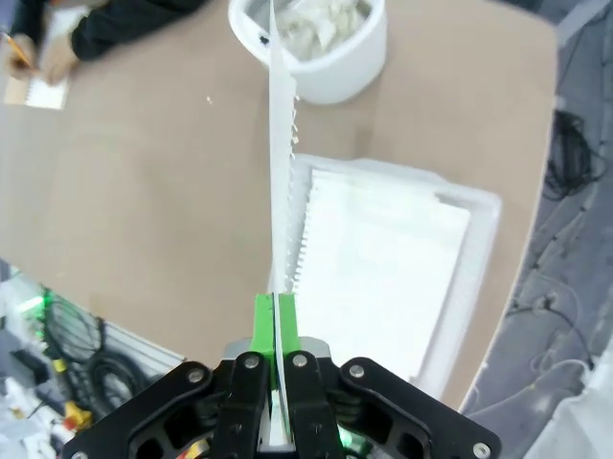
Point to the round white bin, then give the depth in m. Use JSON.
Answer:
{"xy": [353, 72], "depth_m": 0.315}

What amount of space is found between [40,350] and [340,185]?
1033 millimetres

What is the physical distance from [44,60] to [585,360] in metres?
2.063

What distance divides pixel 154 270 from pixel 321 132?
0.308 metres

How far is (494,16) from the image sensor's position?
1.098ft

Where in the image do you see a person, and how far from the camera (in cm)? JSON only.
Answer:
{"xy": [125, 24], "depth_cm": 39.6}

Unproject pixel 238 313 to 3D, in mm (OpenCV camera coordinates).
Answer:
(-92, 102, 458)

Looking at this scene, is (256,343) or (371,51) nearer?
(256,343)

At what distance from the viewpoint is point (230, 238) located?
1.464ft

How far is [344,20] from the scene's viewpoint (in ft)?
0.961

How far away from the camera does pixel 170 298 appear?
1.578 feet

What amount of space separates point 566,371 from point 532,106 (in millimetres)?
1383

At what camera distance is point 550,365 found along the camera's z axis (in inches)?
45.48

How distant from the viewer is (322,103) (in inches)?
15.33

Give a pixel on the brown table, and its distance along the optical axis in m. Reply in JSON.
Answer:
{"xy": [144, 190], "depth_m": 0.468}

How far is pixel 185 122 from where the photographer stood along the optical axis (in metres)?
0.439

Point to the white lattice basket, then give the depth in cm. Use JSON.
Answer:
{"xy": [468, 277], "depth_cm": 37.9}

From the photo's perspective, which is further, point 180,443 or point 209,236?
point 209,236

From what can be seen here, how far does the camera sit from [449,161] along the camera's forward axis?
37.4cm

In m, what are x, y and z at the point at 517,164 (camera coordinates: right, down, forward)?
(0.250, -0.086, 0.355)

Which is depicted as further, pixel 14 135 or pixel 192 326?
pixel 14 135
